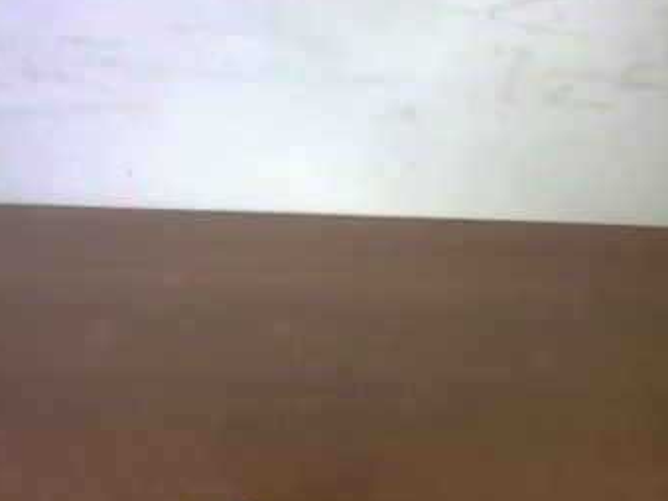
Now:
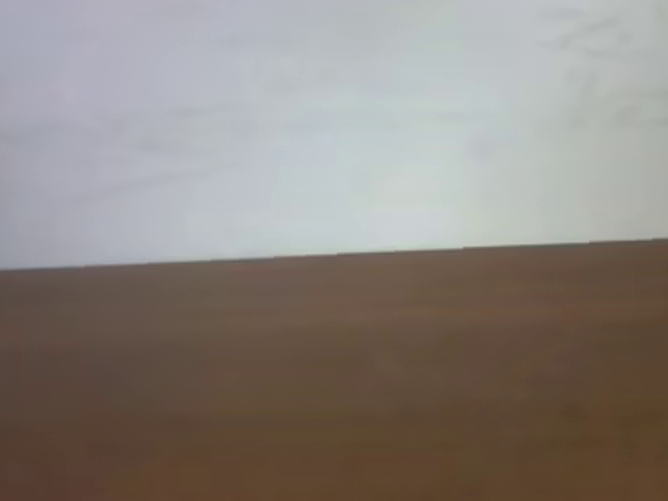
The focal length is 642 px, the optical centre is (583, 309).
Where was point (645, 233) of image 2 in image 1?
[567, 216]
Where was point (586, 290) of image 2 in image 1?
[501, 268]
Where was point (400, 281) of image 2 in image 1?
[309, 244]
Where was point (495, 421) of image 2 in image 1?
[393, 394]
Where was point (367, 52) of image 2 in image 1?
[286, 0]
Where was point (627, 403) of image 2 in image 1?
[529, 383]
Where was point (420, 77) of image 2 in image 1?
[343, 33]
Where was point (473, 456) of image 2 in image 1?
[366, 429]
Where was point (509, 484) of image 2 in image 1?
[400, 458]
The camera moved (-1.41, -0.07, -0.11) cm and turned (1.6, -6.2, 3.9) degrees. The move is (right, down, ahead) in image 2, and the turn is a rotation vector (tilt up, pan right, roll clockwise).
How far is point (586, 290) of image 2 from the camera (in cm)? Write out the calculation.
Match in image 1: (501, 268)
Lens distortion: small
Corrected for the turn = (501, 268) rotated by (-1.6, 6.2, -3.9) degrees = (569, 290)
Shift in x = 569 − 586 = -17 px
Pixels from centre = 569 − 583 = -14 px
Depth = (focal length × move right − pixels from centre × move ahead) / shift = (642 × (-1.41) − (-14) × (-0.11)) / (-17) = (-905.22 − 1.54) / (-17) = -906.76 / (-17) = 53.3 cm
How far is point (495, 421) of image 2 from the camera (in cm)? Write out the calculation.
Match in image 1: (393, 394)
Lens distortion: small
Corrected for the turn = (393, 394) rotated by (-1.6, 6.2, -3.9) degrees = (472, 420)
Shift in x = 472 − 495 = -23 px
Pixels from centre = 472 − 583 = -111 px
Depth = (focal length × move right − pixels from centre × move ahead) / shift = (642 × (-1.41) − (-111) × (-0.11)) / (-23) = (-905.22 − 12.21) / (-23) = -917.43 / (-23) = 39.9 cm
